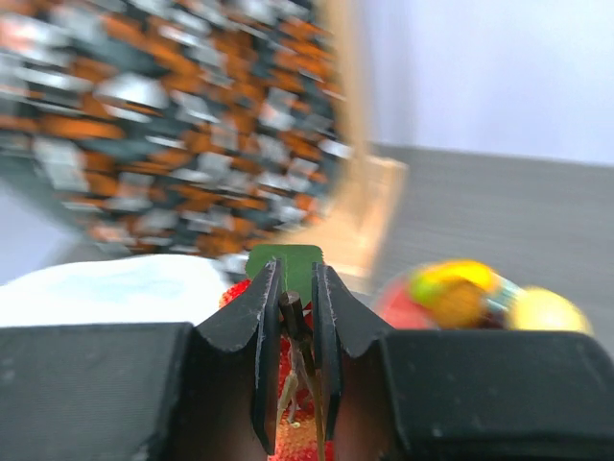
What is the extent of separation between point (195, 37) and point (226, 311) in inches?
14.85

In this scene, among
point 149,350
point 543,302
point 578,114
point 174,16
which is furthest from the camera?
point 578,114

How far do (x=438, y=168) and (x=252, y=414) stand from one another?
0.684 meters

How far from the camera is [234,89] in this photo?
0.455m

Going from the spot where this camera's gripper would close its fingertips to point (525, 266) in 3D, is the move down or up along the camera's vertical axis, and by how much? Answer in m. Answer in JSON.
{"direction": "down", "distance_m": 0.035}

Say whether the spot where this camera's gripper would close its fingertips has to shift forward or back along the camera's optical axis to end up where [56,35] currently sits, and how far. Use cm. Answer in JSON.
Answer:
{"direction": "forward", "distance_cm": 15.5}

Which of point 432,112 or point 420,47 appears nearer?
point 420,47

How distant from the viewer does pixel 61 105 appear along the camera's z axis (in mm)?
328

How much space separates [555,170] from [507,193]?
9.4cm

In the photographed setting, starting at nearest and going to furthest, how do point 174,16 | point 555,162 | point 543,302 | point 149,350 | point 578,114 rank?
point 149,350
point 174,16
point 543,302
point 578,114
point 555,162

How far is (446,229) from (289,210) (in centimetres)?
26.1

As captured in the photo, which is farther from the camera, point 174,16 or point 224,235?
point 224,235

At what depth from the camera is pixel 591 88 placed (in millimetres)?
528

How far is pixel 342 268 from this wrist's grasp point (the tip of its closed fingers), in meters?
0.398

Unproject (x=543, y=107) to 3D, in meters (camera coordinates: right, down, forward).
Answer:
(0.363, -0.190, 0.574)

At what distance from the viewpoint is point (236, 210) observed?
60.9cm

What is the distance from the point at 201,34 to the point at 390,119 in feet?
1.335

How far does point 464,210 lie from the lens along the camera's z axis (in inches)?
24.27

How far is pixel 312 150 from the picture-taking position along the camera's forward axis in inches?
24.80

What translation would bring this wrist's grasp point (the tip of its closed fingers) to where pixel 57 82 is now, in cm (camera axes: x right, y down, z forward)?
(-21.3, -14.4, 16.9)

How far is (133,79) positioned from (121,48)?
0.089 feet

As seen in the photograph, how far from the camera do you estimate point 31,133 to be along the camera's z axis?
32.1cm

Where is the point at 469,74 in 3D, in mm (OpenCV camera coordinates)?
(250, -241, 578)

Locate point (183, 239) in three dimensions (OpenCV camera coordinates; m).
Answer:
(-0.182, 0.014, 0.547)

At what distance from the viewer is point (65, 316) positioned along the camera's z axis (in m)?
0.413

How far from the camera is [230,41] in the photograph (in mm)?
423
